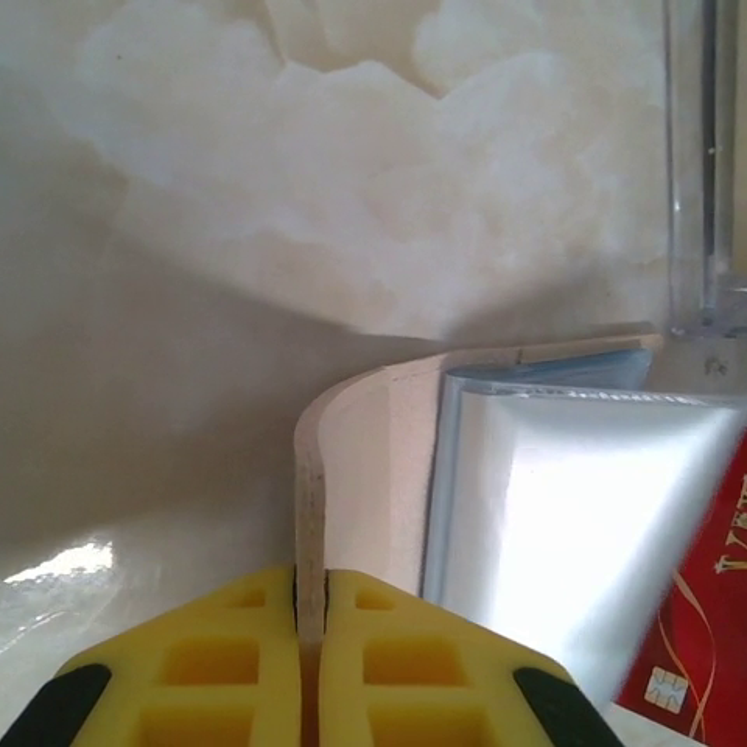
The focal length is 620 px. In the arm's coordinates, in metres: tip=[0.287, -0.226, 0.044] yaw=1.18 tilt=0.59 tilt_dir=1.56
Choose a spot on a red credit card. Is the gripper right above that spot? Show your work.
Red credit card: pixel (738, 592)
Where the gripper would land: (230, 523)
Offset right in the image: about 0.113 m
Offset up in the image: about -0.030 m
Image right, in the arm's axes = (cos(yaw), sin(yaw)) = (cos(1.18), sin(1.18)) = (0.381, 0.925)
Image up, in the arm's axes = (-sin(yaw), cos(yaw)) = (-0.925, 0.381)
Move = offset right * image right + offset up * image up = 0.113 * (0.381, 0.925) + (-0.030) * (-0.925, 0.381) = (0.071, 0.093) m
New position = tip + move = (0.287, -0.226) + (0.071, 0.093) = (0.358, -0.133) m
Distance to move = sqrt(0.071^2 + 0.093^2) = 0.117 m
Lined up (within 0.02 m)? 0.117 >= 0.02, so no
